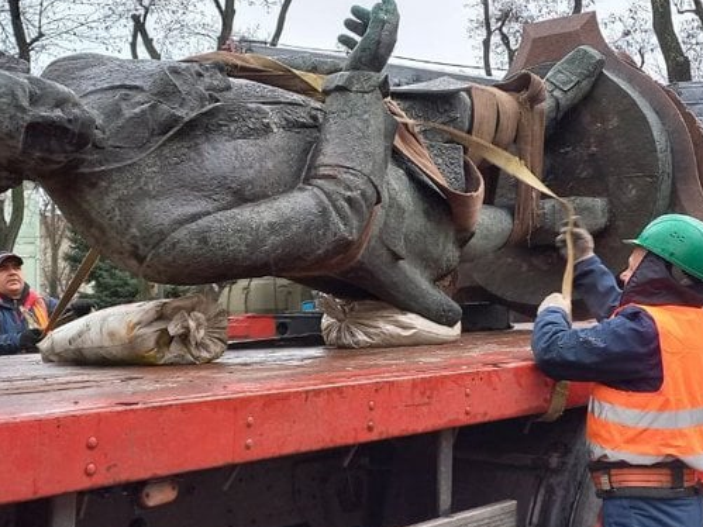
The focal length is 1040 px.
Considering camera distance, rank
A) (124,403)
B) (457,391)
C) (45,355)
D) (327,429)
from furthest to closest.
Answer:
(45,355) > (457,391) > (327,429) > (124,403)

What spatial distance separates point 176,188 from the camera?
10.6ft

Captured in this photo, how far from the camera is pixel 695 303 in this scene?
3468 millimetres

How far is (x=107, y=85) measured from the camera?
129 inches

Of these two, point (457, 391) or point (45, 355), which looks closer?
point (457, 391)

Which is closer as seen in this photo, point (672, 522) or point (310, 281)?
point (672, 522)

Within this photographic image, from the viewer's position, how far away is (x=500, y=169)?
4.99 metres

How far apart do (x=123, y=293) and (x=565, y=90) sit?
17704mm

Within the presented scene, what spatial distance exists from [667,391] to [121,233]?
177cm

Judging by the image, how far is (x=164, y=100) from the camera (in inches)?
131

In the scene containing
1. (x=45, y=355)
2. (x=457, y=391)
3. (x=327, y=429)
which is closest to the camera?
(x=327, y=429)

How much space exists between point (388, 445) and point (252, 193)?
95cm

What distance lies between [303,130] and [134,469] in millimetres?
1902

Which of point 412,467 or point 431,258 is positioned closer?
point 412,467

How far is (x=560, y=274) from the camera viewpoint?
5.18 m

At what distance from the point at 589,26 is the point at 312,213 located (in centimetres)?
296

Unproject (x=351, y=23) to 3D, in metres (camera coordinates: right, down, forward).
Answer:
(0.00, -0.91, 3.96)

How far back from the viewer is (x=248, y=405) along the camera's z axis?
7.53 ft

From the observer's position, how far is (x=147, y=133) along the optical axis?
3.24 metres

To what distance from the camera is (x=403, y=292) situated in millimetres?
4053

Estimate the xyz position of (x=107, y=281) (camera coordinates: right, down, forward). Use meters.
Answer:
(-5.18, 0.37, 21.77)

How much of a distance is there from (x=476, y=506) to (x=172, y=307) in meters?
1.21

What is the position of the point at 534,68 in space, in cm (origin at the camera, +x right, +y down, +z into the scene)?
(99, -106, 575)
